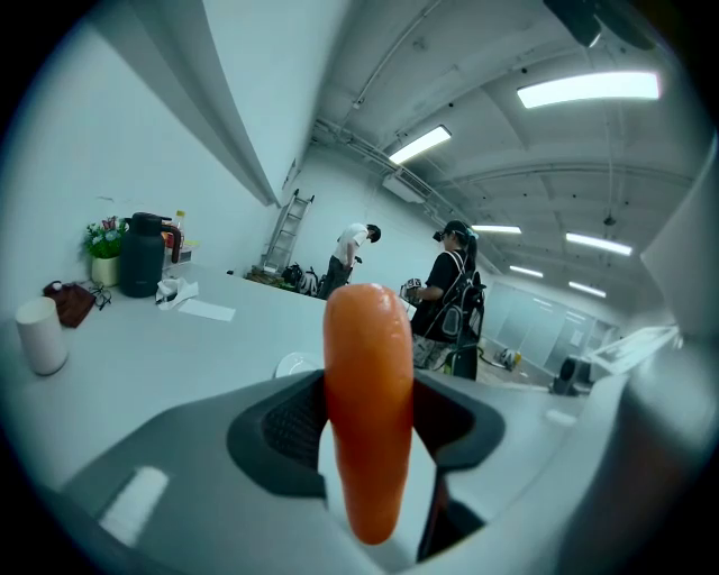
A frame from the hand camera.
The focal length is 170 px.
- Does the camera see point (404, 197) at a greater distance than the food at (367, 417)?
- Yes.
- How far back from the lens is point (272, 140), in meters? A rough figure will do.
- 1.0 metres.
- Check which of point (366, 439) and point (326, 190) is farther from the camera.
- Point (326, 190).
- Does point (223, 252) sit beyond the 0.51 metres mark from the camera?
- Yes.
- Is it more than 2 metres from the camera to point (347, 191)?
- Yes.
- How far off is point (424, 188) from whoever took this picture, in meters? A rough figure will do.
- 3.4 metres.
